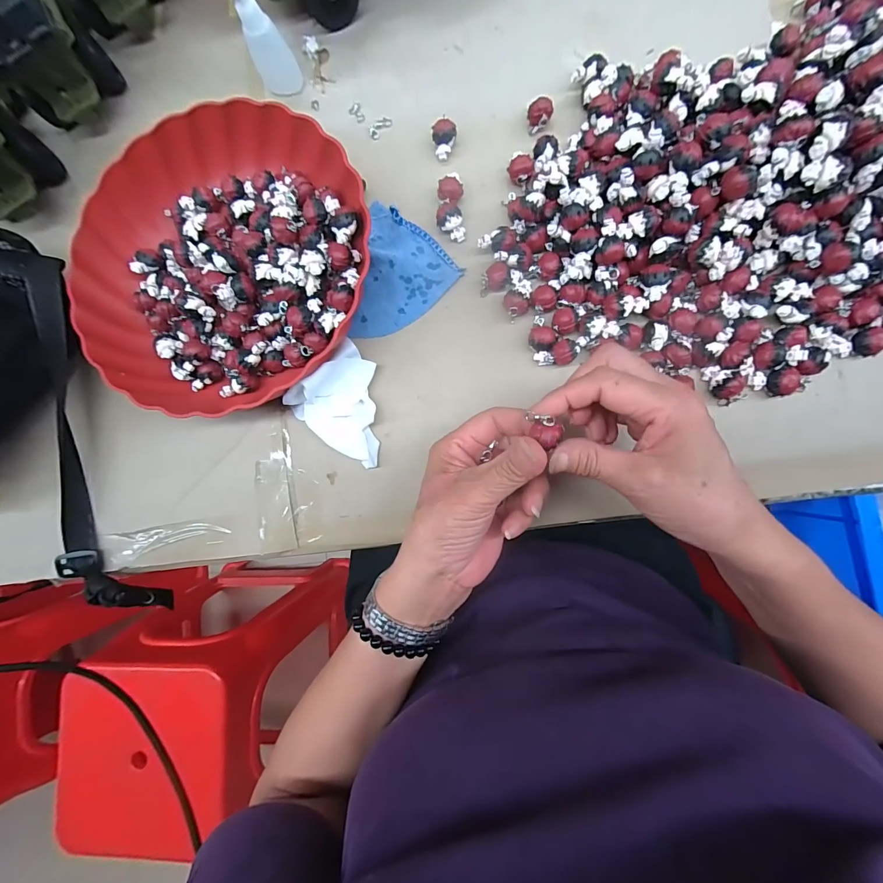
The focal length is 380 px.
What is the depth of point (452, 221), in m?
0.303
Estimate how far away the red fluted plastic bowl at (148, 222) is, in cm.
31.3
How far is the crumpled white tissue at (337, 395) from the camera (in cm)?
29.7
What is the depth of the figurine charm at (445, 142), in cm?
32.5
